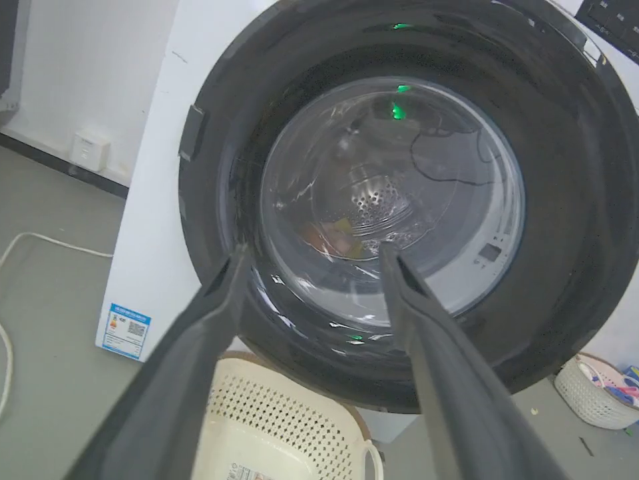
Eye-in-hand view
[request] Is the point at (445, 166) out past 20 centimetres from the camera?
A. No
B. Yes
[reply] B
[request] Is the point at (65, 205) out past 60 centimetres from the camera?
A. Yes
B. No
[reply] A
[request] Is the point at (504, 48) out past 10 centimetres from the camera?
A. Yes
B. No
[reply] A
[request] Is the point at (609, 333) out past 200 centimetres from the camera?
A. No
B. Yes
[reply] A
[request] Is the point at (72, 142) out past 39 centimetres from the camera?
A. No
B. Yes
[reply] B
[request] Is the point at (3, 383) out past 89 centimetres from the camera?
A. Yes
B. No
[reply] B
[request] How far from the point at (65, 205) is the point at (363, 193)?
A. 58 centimetres
B. 89 centimetres
C. 137 centimetres
[reply] B
